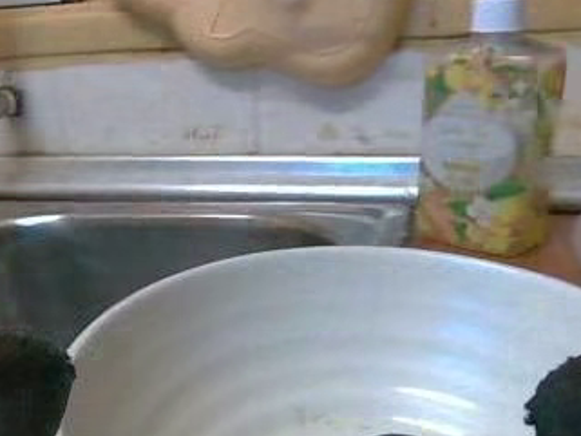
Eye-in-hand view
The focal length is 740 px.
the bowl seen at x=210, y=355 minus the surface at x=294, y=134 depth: -38 centimetres
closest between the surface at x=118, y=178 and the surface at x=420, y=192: the surface at x=420, y=192
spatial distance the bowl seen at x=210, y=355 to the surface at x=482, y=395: 9 centimetres
